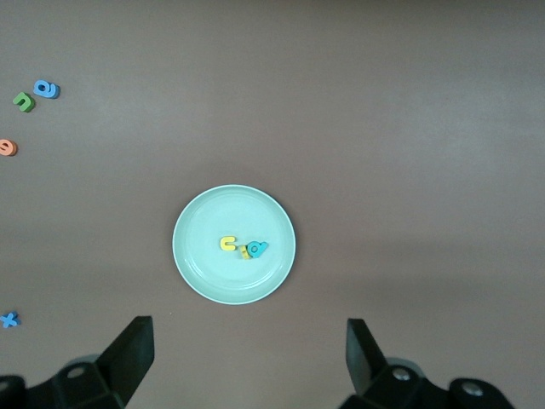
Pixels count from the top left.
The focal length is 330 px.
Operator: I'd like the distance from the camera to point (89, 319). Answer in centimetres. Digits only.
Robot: 57.6
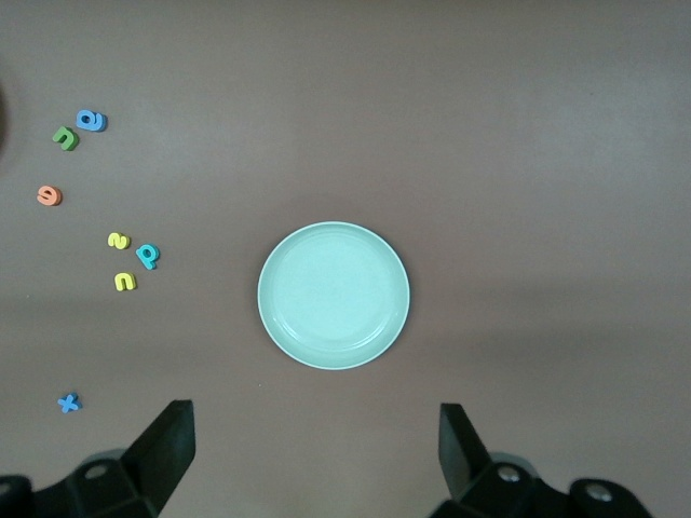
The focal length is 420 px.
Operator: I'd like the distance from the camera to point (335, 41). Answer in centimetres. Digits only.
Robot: 51.9
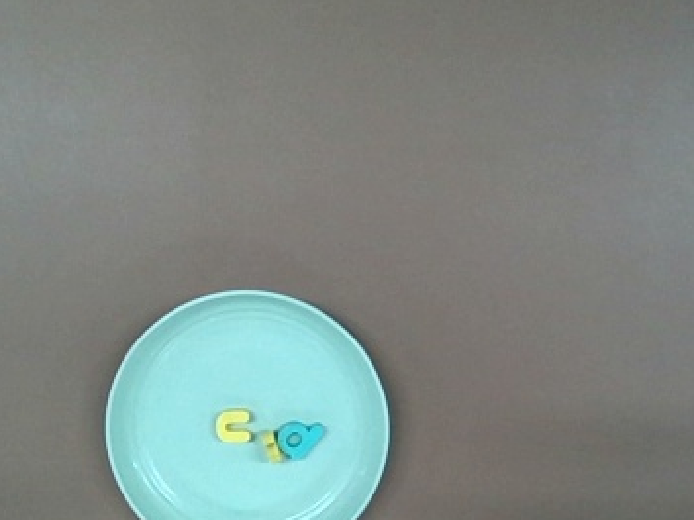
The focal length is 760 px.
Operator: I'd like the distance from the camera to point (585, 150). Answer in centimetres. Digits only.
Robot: 54.1
